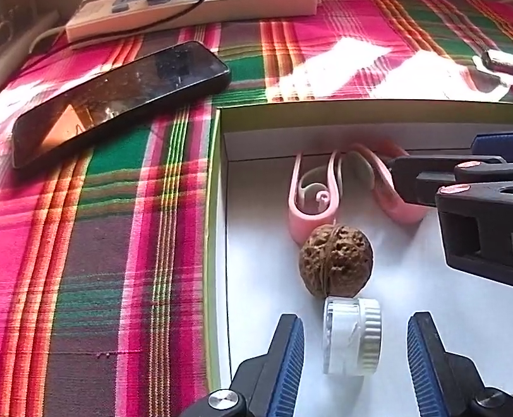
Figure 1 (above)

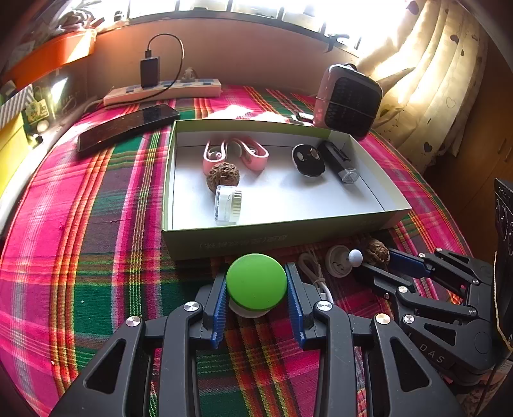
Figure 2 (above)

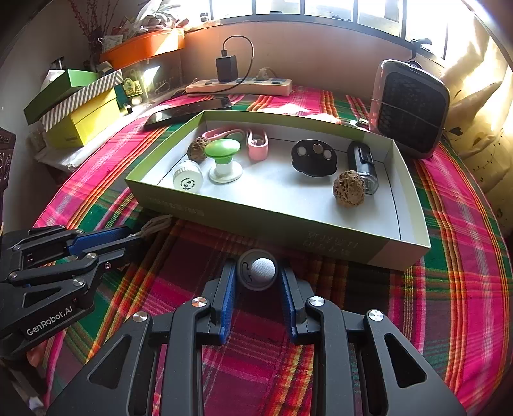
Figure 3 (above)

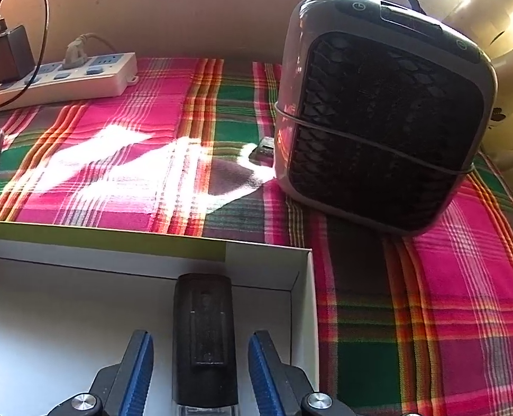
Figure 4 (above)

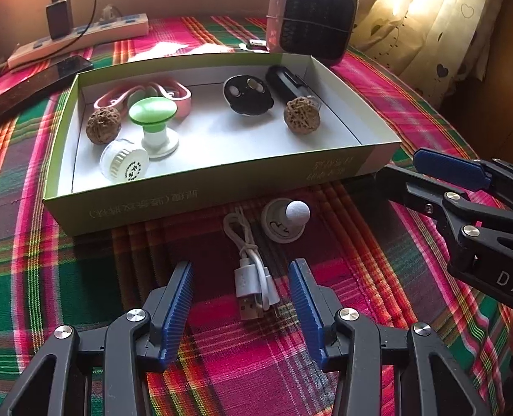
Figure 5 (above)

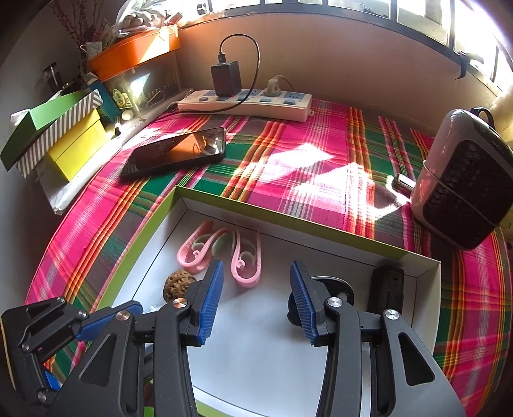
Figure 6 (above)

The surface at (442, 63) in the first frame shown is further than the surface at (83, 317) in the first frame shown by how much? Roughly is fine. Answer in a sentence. The depth of the surface at (442, 63) in the first frame shown exceeds that of the surface at (83, 317) in the first frame shown by 12 cm.
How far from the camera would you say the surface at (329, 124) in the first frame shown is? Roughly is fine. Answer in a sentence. The z-distance from the camera to the surface at (329, 124) in the first frame shown is 19 cm.
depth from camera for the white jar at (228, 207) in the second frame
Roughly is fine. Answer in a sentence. The photo places the white jar at (228, 207) in the second frame at a depth of 14 cm.
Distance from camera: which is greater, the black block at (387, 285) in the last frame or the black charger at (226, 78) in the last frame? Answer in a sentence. Between the black block at (387, 285) in the last frame and the black charger at (226, 78) in the last frame, the more distant from the lens is the black charger.
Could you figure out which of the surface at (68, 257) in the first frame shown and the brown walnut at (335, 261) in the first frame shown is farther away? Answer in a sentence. Seen from the camera, of the surface at (68, 257) in the first frame shown and the brown walnut at (335, 261) in the first frame shown the further one is the surface at (68, 257) in the first frame shown.
